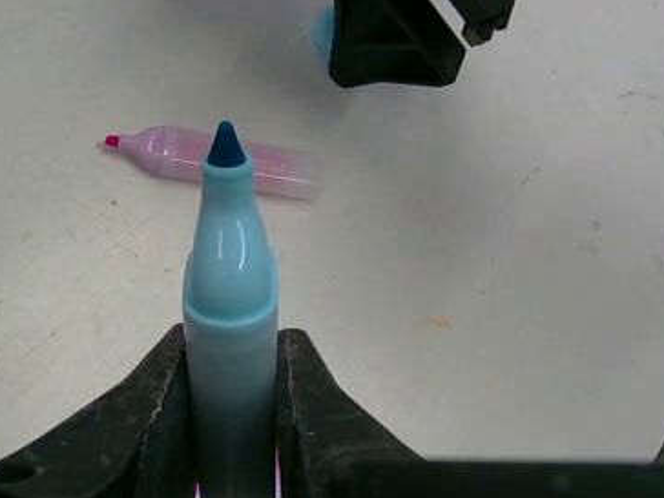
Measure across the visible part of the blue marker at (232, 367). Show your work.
Physical size ~ 1.3 cm
Edge pixels: (188, 367), (276, 367)
Apparent size = 276 - 188 = 88 px
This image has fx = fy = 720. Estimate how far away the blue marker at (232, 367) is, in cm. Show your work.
Depth = focal length * physical size / apparent size = 720 * 1.3 / 88 = 10.6 cm
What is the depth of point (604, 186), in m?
0.430
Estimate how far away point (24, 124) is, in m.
0.319
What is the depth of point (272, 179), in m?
0.346
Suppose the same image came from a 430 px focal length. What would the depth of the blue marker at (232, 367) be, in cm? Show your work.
Depth = focal length * physical size / apparent size = 430 * 1.3 / 88 = 6.4 cm
